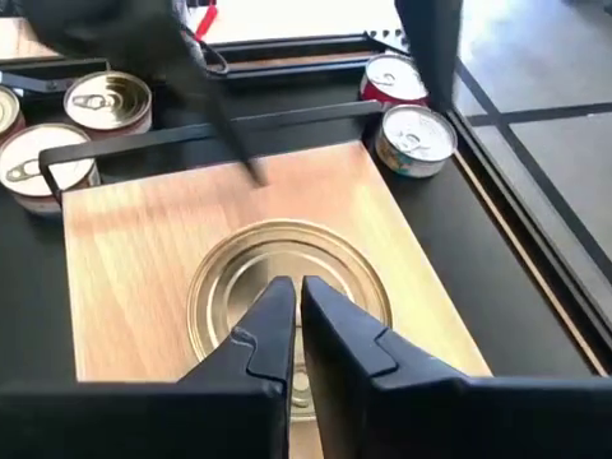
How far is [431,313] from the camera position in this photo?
23.4cm

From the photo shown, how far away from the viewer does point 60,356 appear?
31.9 centimetres

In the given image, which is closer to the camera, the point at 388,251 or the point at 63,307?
the point at 388,251

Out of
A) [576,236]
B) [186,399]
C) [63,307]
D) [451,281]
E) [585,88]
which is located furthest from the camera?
[585,88]

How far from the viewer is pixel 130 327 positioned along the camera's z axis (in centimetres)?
19.9

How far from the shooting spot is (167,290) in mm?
212

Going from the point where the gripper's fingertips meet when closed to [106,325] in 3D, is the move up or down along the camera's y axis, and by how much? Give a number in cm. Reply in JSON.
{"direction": "down", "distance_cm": 2.9}

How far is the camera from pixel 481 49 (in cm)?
220.8

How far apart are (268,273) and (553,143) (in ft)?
6.688

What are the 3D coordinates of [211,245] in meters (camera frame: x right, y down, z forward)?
(-0.054, 0.009, 0.231)

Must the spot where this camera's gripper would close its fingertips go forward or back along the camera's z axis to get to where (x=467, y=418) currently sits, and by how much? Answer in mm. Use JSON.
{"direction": "back", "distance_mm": 72}

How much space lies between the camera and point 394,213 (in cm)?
26.6

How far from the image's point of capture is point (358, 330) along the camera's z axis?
0.244 ft

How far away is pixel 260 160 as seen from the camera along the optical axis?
0.271 metres

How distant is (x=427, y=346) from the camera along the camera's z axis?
224 mm

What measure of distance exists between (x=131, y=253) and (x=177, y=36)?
4.85 inches

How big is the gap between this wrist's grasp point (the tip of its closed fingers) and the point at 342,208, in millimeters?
156

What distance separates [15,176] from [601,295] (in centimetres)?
170.6

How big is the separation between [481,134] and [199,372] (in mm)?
1977

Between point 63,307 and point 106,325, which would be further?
point 63,307

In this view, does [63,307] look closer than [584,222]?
Yes

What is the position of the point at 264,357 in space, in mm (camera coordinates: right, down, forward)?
(-6, 20, 64)

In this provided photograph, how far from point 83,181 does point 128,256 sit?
0.193m

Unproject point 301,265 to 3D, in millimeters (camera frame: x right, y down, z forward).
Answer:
(-3, 18, 206)

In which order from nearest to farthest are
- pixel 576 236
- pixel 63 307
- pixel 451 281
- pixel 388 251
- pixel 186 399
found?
1. pixel 186 399
2. pixel 388 251
3. pixel 63 307
4. pixel 451 281
5. pixel 576 236

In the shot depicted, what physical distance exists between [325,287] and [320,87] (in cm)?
49.2

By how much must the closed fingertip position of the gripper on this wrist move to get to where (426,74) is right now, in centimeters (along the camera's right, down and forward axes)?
(5.0, -8.4, 7.0)
